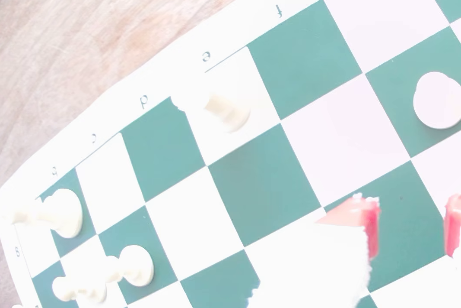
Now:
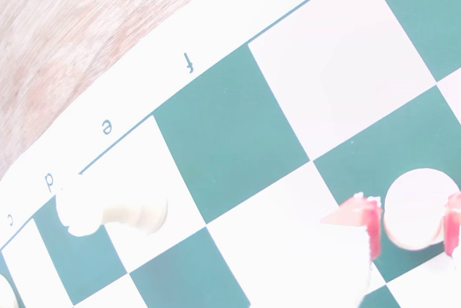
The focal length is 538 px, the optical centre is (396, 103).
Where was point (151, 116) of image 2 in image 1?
[245, 47]
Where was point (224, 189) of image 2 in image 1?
[298, 95]
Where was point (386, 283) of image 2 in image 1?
[410, 158]
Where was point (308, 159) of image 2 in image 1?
[361, 72]
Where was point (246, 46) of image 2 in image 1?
[322, 1]
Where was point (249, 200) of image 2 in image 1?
[316, 101]
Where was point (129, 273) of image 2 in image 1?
[207, 166]
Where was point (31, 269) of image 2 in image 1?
[108, 178]
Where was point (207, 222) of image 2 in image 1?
[281, 118]
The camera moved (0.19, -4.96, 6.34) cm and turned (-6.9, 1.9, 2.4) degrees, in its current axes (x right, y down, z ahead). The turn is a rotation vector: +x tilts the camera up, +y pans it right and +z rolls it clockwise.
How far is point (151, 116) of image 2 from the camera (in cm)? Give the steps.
Match in image 1: (245, 47)
Lens distortion: too large to triangulate
Depth by eye ≈ 14.3 cm
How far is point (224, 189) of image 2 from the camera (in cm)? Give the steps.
Match in image 1: (298, 95)
Lens distortion: too large to triangulate
Depth by eye ≈ 13.9 cm
